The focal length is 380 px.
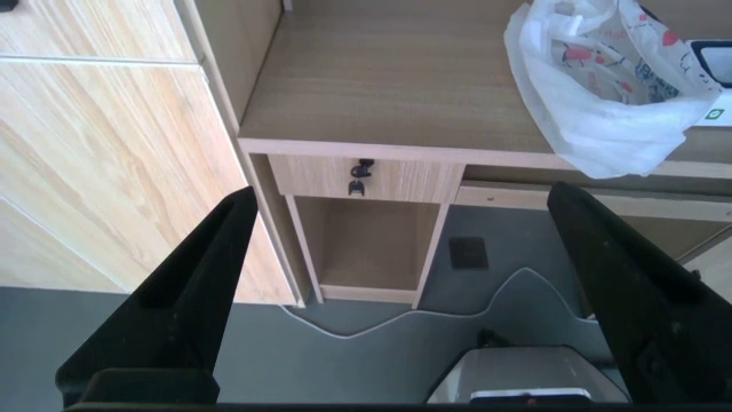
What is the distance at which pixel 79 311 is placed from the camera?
1103 mm

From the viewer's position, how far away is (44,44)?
385 millimetres

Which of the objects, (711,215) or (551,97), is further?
(711,215)

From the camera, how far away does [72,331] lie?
106.9 centimetres

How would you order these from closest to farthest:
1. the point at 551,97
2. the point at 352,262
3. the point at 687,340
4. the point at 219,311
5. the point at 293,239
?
the point at 687,340 → the point at 219,311 → the point at 551,97 → the point at 293,239 → the point at 352,262

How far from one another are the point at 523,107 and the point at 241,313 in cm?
92.1

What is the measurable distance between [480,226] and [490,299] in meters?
0.24

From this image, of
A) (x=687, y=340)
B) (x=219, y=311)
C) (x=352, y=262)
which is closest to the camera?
(x=687, y=340)

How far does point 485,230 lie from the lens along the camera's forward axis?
1.18 meters

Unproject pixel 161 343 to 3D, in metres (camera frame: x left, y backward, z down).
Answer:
(0.041, -0.074, 0.026)

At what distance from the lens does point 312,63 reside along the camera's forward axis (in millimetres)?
568

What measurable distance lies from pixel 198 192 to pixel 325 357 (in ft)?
2.02

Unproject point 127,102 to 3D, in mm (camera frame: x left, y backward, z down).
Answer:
(283, -439, -134)

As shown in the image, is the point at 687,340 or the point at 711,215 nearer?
the point at 687,340

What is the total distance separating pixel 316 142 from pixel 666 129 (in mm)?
388

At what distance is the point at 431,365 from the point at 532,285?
37.7cm

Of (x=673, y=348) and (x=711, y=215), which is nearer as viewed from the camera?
(x=673, y=348)

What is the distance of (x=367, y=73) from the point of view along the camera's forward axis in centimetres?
55.4

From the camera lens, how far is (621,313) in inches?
3.65

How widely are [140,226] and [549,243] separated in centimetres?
109.4

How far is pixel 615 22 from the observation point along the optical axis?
541mm

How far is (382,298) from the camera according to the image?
102.7cm

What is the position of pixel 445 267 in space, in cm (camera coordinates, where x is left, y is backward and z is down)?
(-24.0, -111.9, 15.8)
